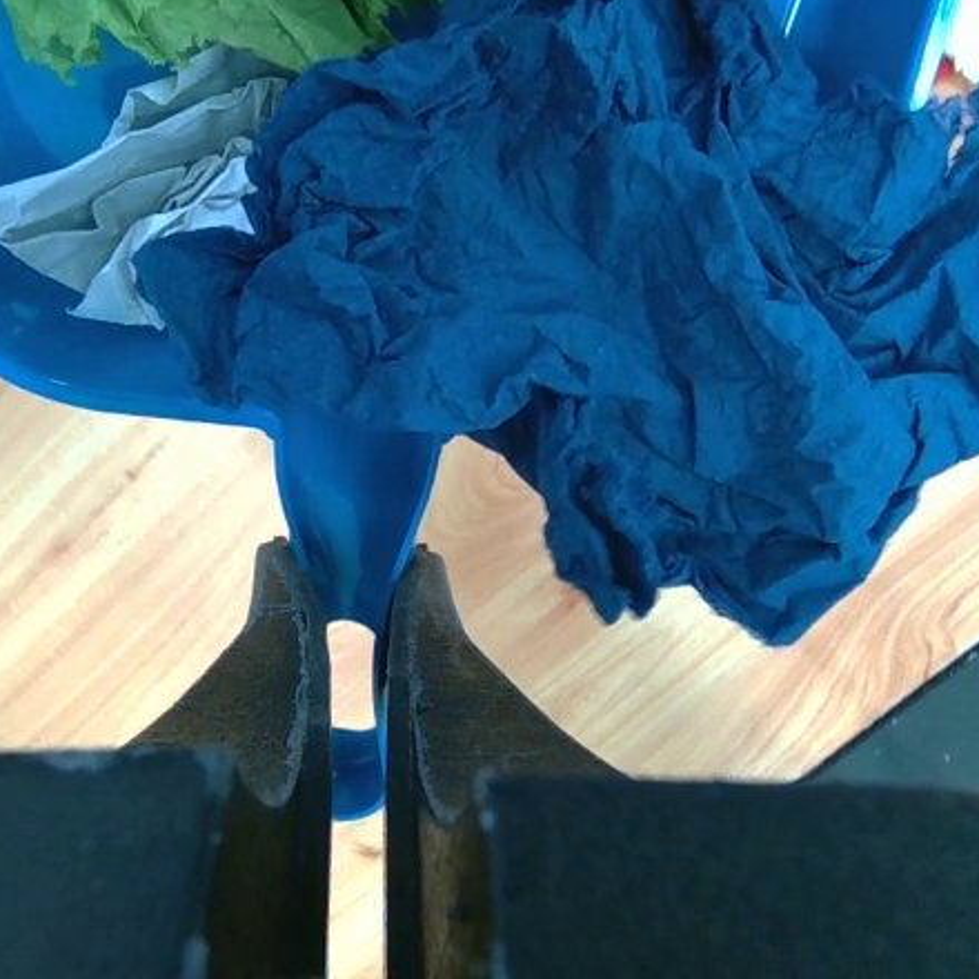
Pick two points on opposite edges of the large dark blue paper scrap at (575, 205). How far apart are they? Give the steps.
Physical size ≈ 7.4 cm
Edges: (378, 56), (931, 475)
Size in pixels = √((931 − 378)² + (475 − 56)²) = 694 px
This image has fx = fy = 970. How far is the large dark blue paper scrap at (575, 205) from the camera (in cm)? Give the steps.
Distance = focal length × physical size / size in pixels = 970 × 7.4 / 694 = 10.3 cm
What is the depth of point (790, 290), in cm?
9.7
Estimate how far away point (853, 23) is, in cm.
10.5
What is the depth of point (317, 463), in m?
0.121
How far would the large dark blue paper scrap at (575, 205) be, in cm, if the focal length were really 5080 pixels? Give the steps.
Distance = focal length × physical size / size in pixels = 5080 × 7.4 / 694 = 54.2 cm
